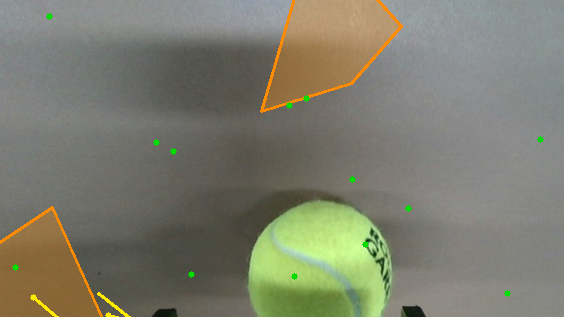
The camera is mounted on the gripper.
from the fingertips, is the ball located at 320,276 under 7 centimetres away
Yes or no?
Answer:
Yes
